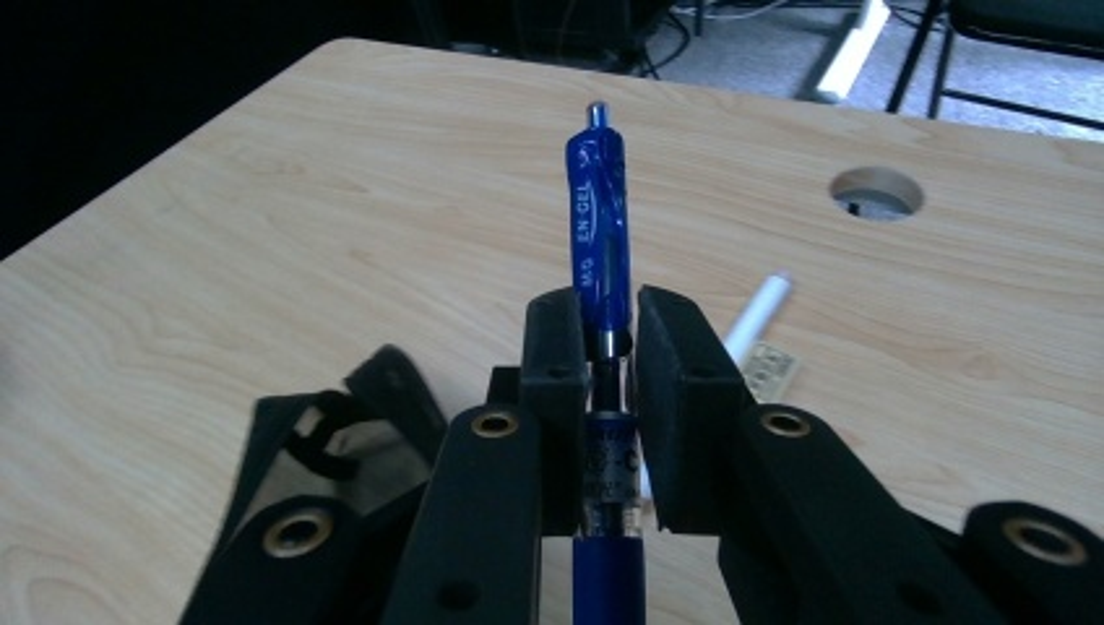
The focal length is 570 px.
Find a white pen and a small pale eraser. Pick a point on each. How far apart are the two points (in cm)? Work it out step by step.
White pen: pixel (764, 305), depth ≈ 27.8 cm
Small pale eraser: pixel (772, 365), depth ≈ 25.3 cm
Difference in the image plane ≈ 2.8 cm
Depth difference = 27.8 - 25.3 = 2.5 cm
Total distance = √(difference in the image plane² + depth difference²) = √(2.8² + 2.5²) = 3.8 cm
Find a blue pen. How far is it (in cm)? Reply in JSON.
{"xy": [607, 563], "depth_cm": 8.9}
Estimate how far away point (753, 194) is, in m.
0.35
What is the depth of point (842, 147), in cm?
36.2
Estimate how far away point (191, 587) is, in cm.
24.3
